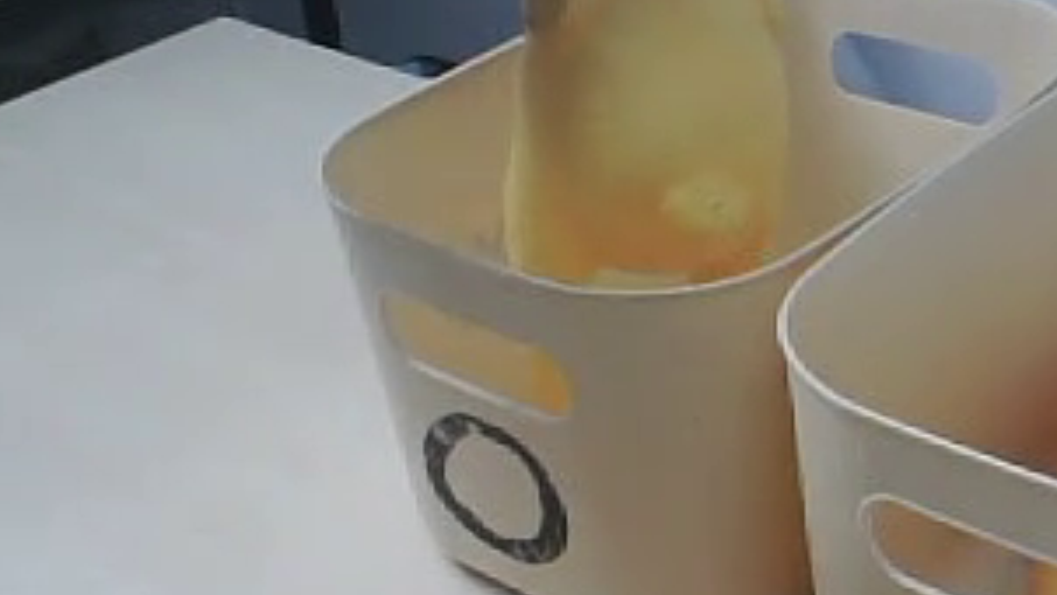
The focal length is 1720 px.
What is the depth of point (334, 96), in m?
0.951
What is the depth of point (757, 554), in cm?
52.7
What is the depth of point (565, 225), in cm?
51.0
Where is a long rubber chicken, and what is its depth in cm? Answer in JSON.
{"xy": [645, 176], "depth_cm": 49.4}
